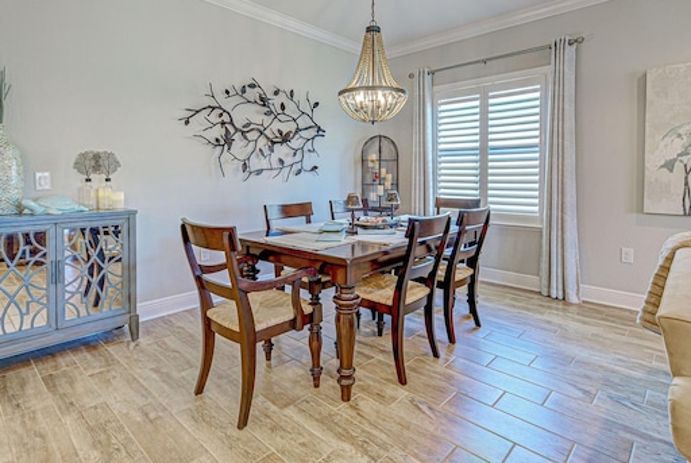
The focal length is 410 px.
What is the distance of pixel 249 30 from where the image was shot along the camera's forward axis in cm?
365

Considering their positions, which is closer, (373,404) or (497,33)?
(373,404)

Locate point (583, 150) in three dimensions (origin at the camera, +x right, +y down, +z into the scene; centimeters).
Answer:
(211, -72, 354)

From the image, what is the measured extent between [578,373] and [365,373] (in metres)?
1.22

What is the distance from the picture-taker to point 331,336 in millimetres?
2887

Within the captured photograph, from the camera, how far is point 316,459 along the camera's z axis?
5.48ft

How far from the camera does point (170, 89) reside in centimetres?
320

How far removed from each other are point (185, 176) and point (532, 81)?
3.25 metres

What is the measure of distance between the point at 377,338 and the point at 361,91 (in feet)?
5.57

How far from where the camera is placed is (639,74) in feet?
10.5

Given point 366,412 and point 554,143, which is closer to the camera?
point 366,412

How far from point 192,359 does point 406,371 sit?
131cm

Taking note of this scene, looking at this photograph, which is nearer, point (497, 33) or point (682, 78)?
point (682, 78)

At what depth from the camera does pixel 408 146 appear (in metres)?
4.78

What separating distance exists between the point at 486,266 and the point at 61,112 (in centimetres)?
393

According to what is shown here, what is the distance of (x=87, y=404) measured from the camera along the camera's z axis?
205 centimetres

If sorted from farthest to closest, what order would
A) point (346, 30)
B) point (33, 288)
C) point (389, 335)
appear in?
point (346, 30), point (389, 335), point (33, 288)

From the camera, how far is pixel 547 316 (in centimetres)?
325

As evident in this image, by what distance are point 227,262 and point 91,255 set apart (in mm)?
1356

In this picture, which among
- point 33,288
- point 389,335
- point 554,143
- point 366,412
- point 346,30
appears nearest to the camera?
point 366,412

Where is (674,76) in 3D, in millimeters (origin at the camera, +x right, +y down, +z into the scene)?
(2505, -1185, 3014)

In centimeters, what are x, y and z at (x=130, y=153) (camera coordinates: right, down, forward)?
(-160, -59, 302)

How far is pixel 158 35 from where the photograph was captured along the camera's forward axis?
10.2ft
